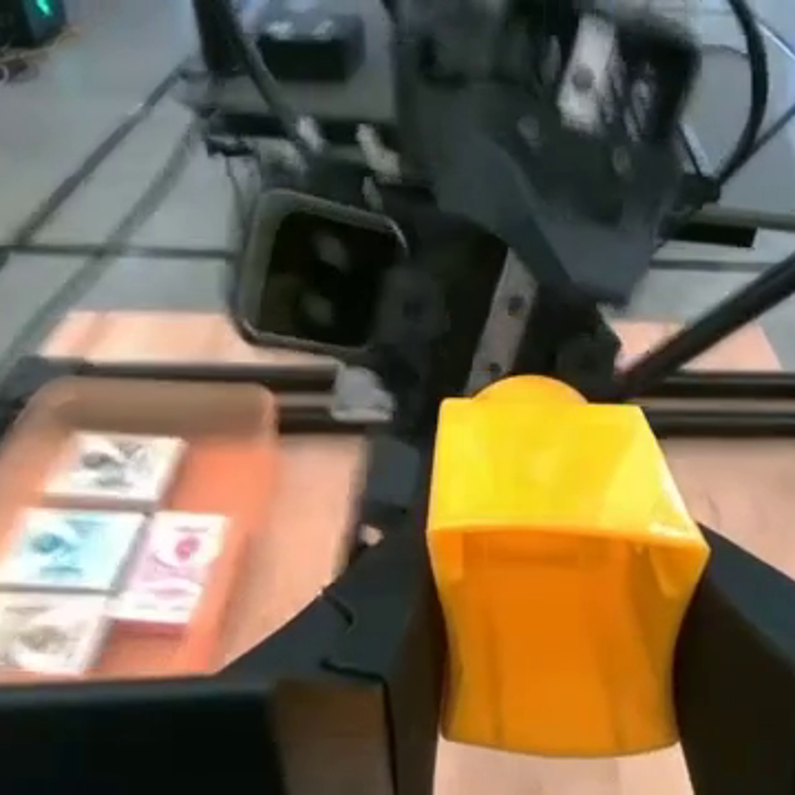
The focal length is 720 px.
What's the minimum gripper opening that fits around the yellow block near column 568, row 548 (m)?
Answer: 0.031 meters
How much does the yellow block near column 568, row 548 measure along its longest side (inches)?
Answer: Looks like 2.0 inches.
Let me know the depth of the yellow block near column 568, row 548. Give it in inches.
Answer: The yellow block near column 568, row 548 sits about 3.3 inches away.
